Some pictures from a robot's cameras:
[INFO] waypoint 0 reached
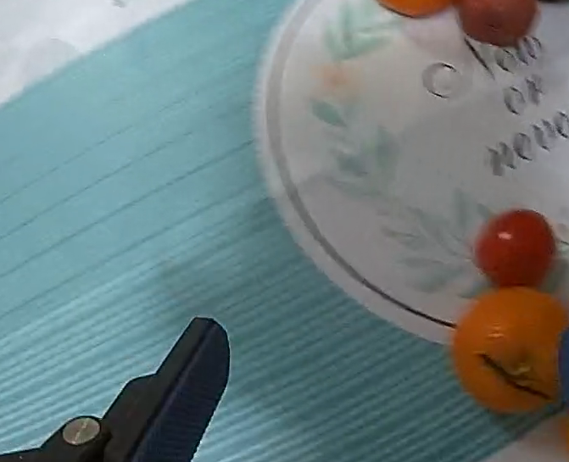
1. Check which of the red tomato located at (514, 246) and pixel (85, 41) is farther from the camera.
Pixel (85, 41)
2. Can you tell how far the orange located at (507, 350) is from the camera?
5.2 in
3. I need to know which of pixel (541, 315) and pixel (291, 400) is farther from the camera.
Pixel (291, 400)
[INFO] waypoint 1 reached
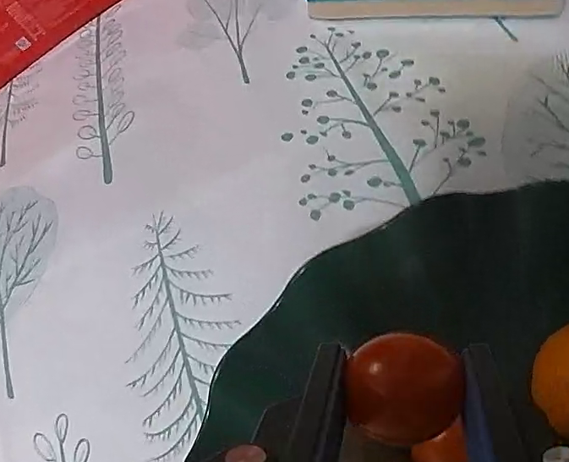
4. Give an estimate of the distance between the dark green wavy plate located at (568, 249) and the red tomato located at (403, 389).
3.9 in
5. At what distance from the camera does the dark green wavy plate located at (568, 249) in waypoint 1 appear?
6.3 in
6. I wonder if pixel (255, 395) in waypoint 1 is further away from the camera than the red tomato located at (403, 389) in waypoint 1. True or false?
True
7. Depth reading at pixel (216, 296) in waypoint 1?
8.6 in
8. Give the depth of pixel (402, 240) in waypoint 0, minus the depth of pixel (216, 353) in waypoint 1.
-1.1 in
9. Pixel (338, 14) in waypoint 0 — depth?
8.3 in
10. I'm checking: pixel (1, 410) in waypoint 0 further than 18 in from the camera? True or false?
False
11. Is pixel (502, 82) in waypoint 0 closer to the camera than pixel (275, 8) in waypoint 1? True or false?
True
